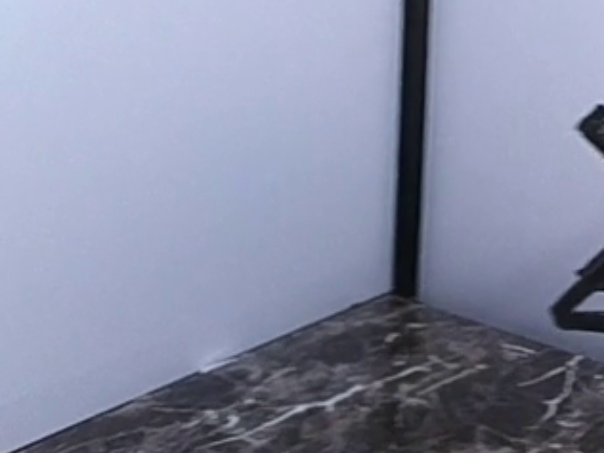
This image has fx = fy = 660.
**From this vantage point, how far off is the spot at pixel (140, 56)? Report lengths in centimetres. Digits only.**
63.4

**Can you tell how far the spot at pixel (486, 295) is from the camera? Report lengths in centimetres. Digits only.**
90.6

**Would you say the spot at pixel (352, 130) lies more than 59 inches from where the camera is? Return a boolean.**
false

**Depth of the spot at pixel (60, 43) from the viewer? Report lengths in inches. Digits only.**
22.5

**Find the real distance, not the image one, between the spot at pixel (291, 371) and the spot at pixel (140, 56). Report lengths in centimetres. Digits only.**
37.1

